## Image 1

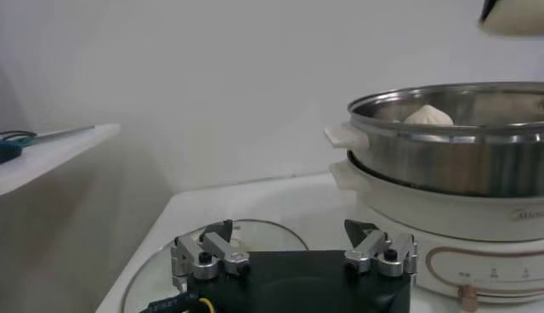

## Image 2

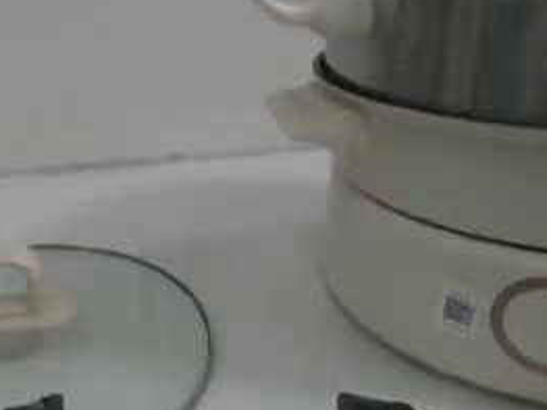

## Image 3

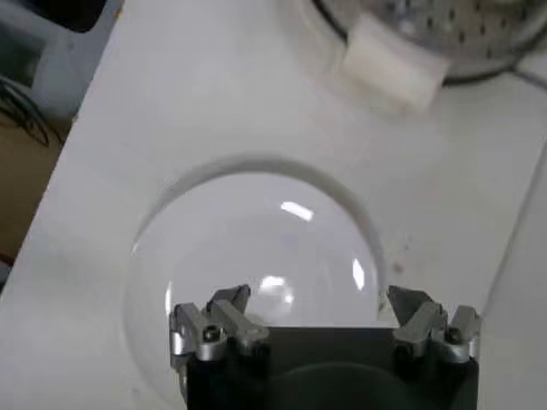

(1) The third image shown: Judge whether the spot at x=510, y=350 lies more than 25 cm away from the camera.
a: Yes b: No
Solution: a: Yes
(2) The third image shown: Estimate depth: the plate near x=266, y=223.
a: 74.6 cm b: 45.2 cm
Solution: b: 45.2 cm
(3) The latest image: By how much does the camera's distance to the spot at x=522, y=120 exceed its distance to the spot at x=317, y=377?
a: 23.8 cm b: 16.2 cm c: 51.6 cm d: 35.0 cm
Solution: d: 35.0 cm
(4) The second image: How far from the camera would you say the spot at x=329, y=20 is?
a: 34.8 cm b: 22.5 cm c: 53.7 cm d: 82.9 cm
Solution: a: 34.8 cm
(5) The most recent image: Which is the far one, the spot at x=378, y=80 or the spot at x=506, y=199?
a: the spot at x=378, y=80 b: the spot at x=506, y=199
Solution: b: the spot at x=506, y=199
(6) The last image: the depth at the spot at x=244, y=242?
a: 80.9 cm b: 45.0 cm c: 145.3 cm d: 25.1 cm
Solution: b: 45.0 cm
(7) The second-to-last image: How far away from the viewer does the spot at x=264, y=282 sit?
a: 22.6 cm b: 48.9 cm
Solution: b: 48.9 cm
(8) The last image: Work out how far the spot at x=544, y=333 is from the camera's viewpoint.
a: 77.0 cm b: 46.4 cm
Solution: b: 46.4 cm
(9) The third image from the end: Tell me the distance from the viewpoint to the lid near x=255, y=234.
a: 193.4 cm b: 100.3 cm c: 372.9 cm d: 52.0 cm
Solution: d: 52.0 cm
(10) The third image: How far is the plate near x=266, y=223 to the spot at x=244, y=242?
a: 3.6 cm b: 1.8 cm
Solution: a: 3.6 cm
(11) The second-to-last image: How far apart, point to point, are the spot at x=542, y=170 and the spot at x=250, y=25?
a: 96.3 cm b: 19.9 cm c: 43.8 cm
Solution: c: 43.8 cm
